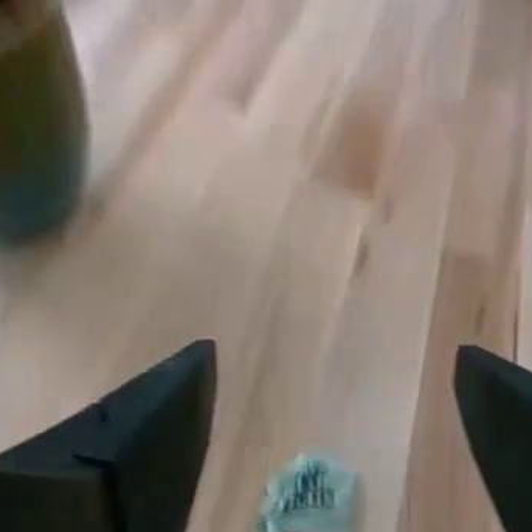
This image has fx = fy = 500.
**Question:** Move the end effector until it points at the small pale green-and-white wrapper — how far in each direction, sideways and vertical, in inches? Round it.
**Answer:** Left 0 inches, then down 4 inches

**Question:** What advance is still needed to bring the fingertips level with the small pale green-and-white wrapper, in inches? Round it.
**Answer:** 2 inches

